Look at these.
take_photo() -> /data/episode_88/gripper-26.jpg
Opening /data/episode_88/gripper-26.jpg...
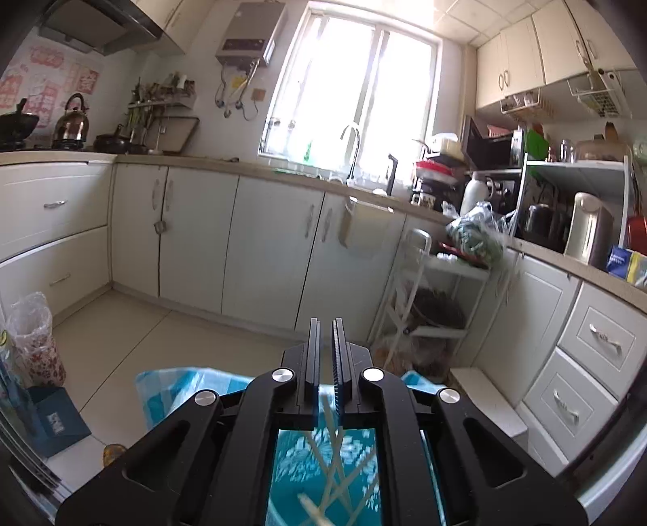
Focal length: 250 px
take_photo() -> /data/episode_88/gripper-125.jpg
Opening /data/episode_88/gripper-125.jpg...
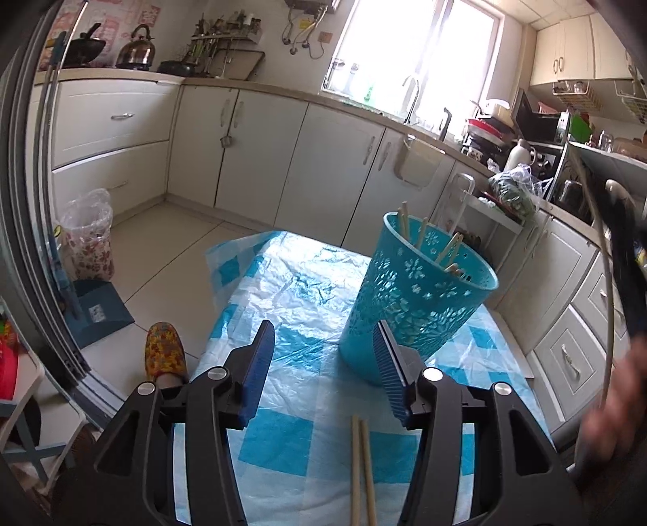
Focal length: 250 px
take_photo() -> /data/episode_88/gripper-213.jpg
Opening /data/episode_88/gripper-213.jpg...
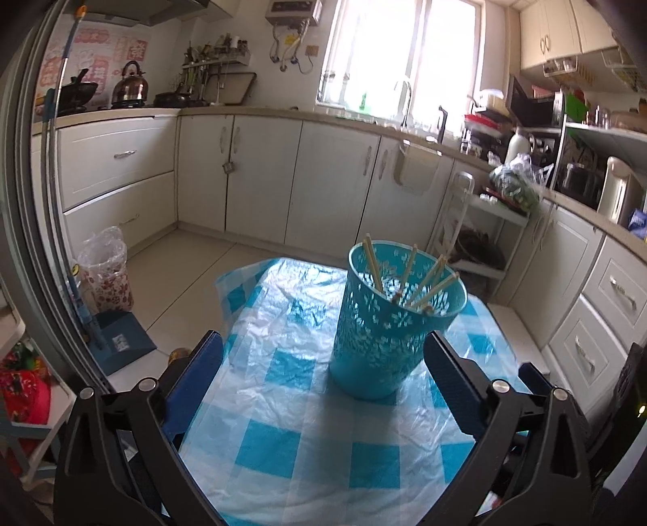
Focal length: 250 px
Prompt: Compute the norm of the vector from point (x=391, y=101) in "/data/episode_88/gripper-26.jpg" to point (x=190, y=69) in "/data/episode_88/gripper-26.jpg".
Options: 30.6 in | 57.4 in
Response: 57.4 in

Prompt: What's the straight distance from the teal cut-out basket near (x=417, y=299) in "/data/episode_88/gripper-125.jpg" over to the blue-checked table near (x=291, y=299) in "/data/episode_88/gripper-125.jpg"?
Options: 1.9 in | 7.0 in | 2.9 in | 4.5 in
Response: 7.0 in

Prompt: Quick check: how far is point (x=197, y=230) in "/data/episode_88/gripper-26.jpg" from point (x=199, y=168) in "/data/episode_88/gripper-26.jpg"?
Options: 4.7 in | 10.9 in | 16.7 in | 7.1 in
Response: 10.9 in

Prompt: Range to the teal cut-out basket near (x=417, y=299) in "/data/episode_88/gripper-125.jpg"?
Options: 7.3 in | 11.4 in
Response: 7.3 in

